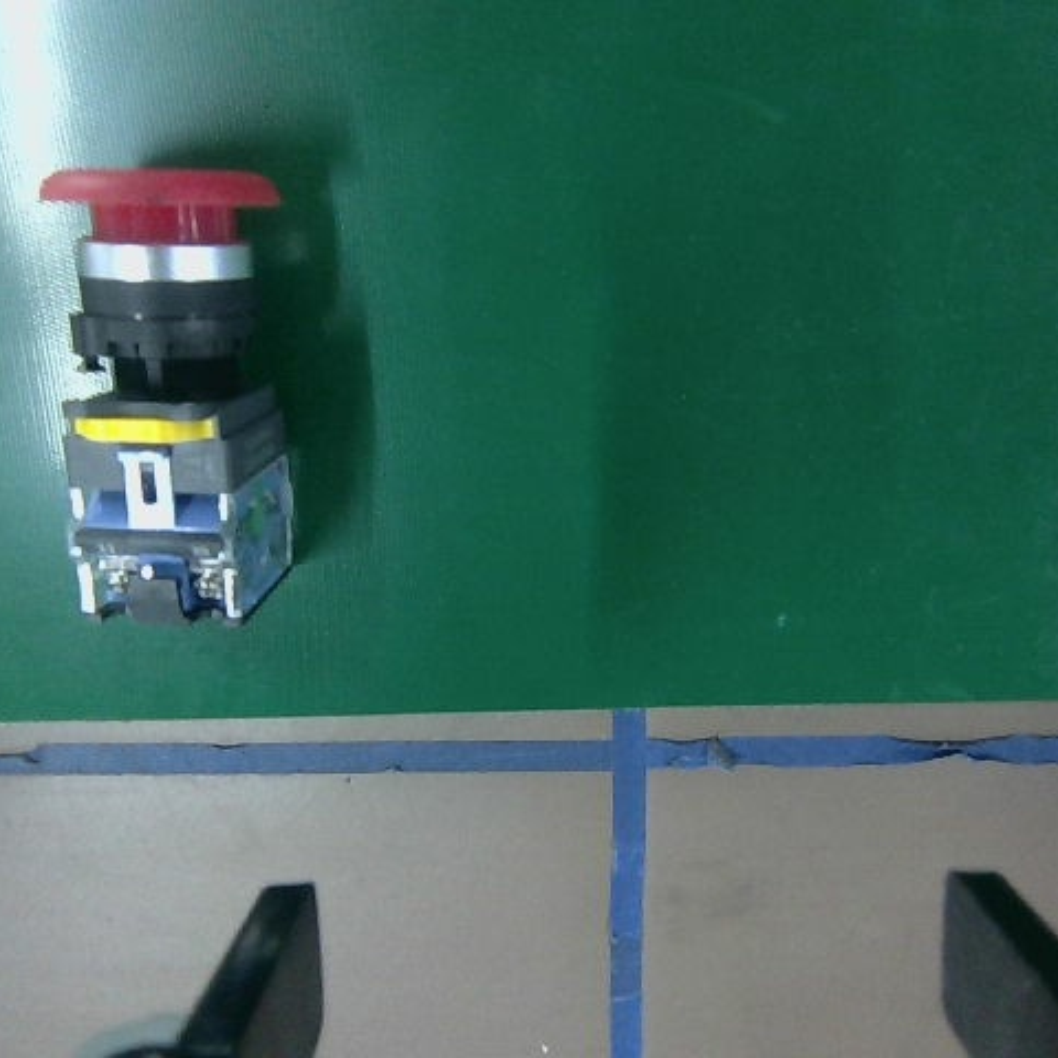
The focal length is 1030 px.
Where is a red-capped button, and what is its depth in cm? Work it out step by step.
Location: (155, 208)
Opposite edges: (159, 170), (159, 243)
Span in pixels = 243 − 170 = 73 px
True span ≈ 1.2 cm
Distance from the camera = focal length × true span / span in pixels = 1030 × 1.2 / 73 = 16.9 cm
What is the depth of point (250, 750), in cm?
30.3
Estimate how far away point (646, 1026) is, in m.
0.33
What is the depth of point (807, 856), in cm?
30.9
